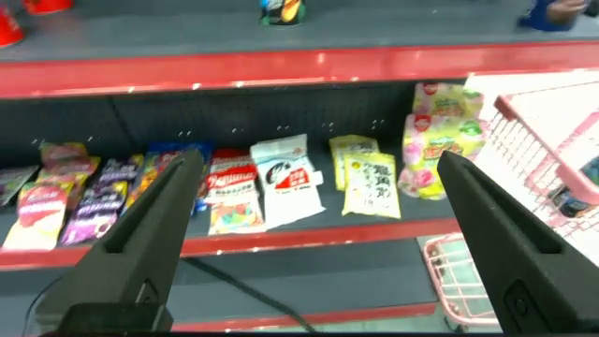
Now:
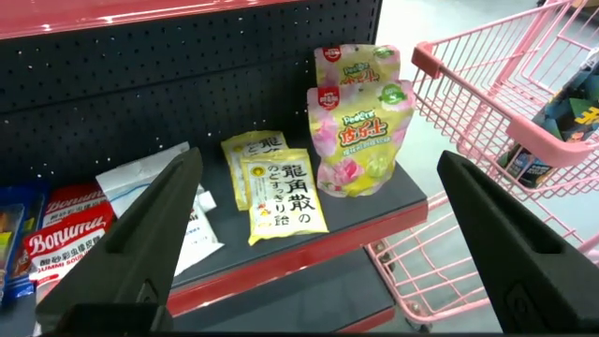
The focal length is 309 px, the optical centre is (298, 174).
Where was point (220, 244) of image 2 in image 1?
[323, 208]
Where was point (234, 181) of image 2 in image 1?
[336, 168]
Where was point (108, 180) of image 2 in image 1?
[257, 150]
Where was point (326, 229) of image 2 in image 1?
[399, 216]
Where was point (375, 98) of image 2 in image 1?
[457, 129]
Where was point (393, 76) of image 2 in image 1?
[475, 114]
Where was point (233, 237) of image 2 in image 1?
[332, 206]
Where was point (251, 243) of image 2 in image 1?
[343, 214]
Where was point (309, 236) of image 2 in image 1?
[385, 218]
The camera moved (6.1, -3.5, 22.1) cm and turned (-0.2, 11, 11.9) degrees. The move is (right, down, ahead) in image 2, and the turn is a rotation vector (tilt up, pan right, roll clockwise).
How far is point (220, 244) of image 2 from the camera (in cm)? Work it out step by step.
Match in image 1: (323, 208)
Lens distortion: small
With the camera's turn undone = (323, 208) rotated by (0.2, -11, -11.9) degrees = (270, 207)
Shift in x = 270 − 220 = 50 px
Pixels from centre = 270 − 298 = -28 px
Depth = (focal length × move right − pixels from centre × move ahead) ÷ shift = (309 × 6.1 − (-28) × 22.1) ÷ 50 = (1884.9 − (-618.8)) ÷ 50 = 2503.7 ÷ 50 = 50.1 cm
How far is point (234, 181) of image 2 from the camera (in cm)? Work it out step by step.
Match in image 1: (336, 168)
Lens distortion: small
With the camera's turn undone = (336, 168) rotated by (0.2, -11, -11.9) degrees = (275, 165)
Shift in x = 275 − 234 = 41 px
Pixels from centre = 275 − 298 = -23 px
Depth = (focal length × move right − pixels from centre × move ahead) ÷ shift = (309 × 6.1 − (-23) × 22.1) ÷ 41 = (1884.9 − (-508.3)) ÷ 41 = 2393.2 ÷ 41 = 58.4 cm
